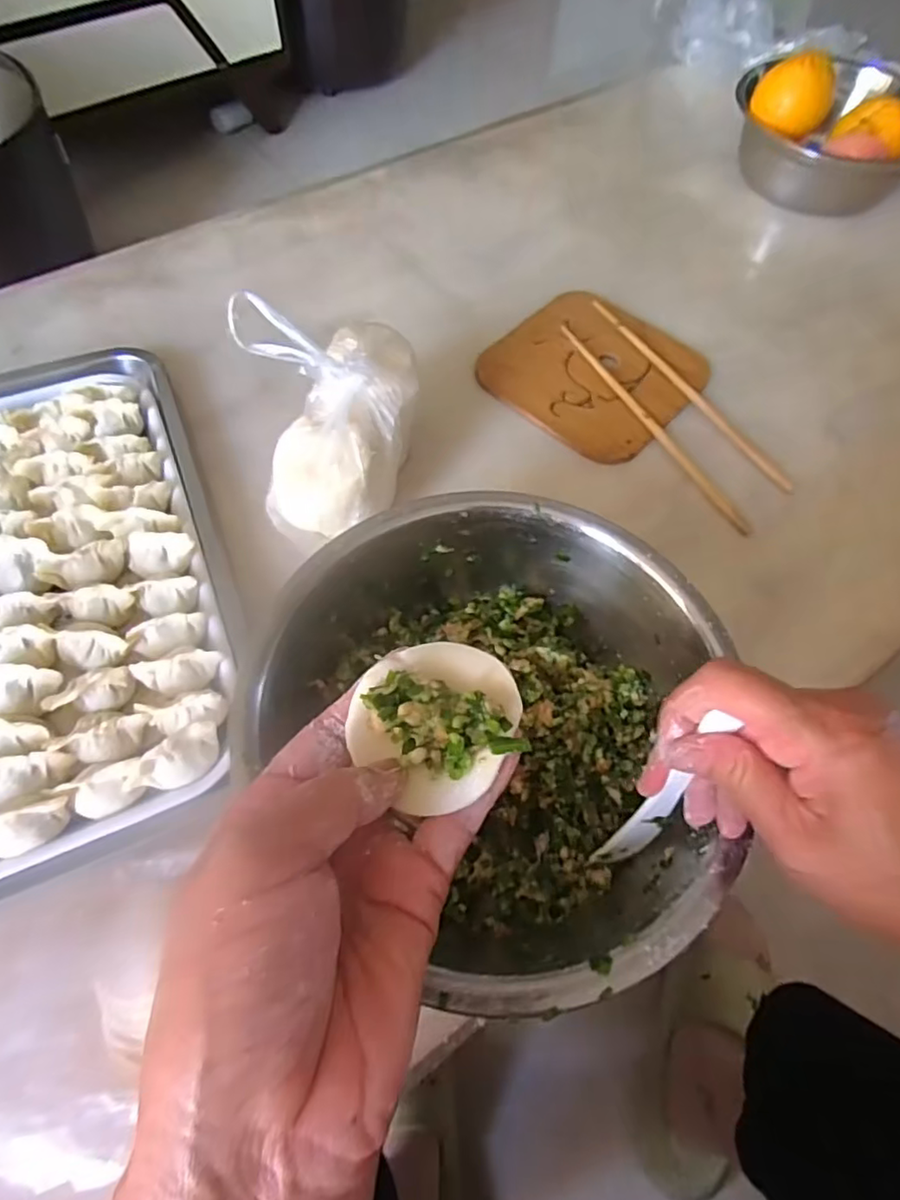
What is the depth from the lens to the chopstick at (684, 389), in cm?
49.9
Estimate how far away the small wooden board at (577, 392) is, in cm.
50.8
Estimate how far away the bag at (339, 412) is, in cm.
38.3
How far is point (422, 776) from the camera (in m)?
0.20
